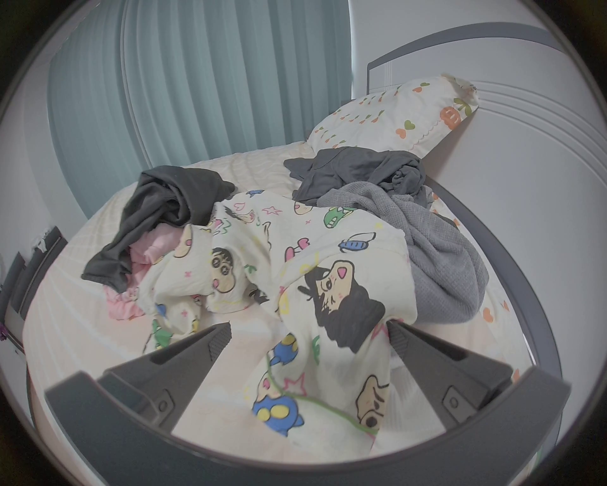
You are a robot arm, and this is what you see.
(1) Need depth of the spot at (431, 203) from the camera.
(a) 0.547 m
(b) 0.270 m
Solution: b
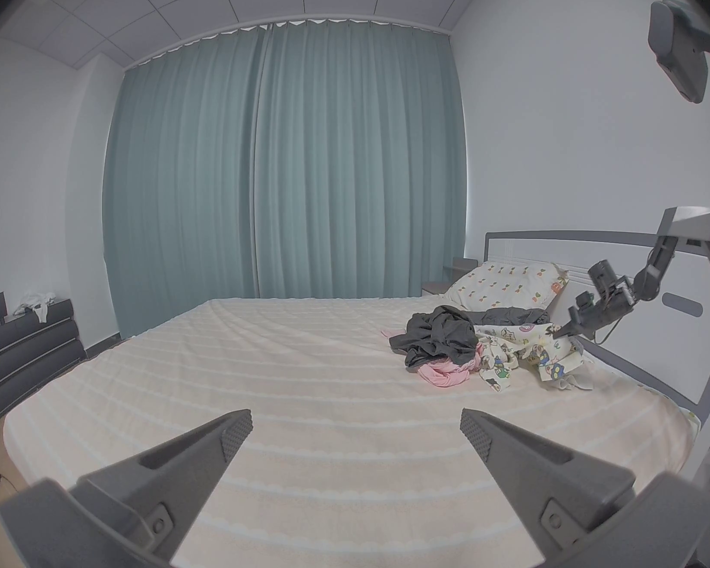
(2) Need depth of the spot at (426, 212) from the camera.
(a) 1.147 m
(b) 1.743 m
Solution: b
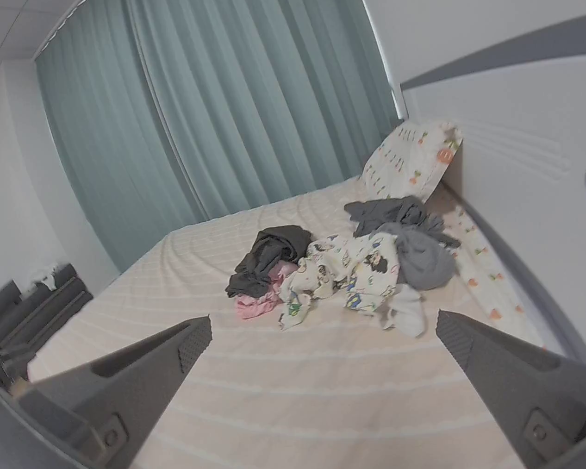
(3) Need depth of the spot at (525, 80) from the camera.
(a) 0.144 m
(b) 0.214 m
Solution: b
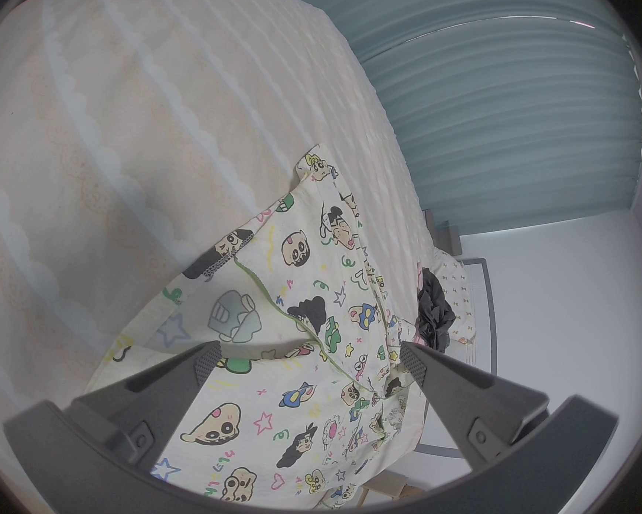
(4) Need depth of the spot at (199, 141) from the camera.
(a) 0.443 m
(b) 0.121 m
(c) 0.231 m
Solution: b
